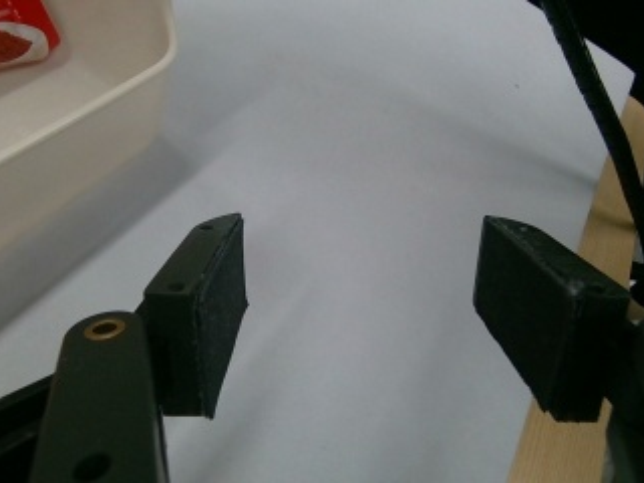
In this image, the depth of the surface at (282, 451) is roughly 6 in.
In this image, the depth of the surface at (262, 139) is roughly 9 in.
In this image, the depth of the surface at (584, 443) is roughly 7 in.
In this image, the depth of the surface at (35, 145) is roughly 5 in.
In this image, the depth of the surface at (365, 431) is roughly 6 in.
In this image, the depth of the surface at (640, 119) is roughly 15 in.
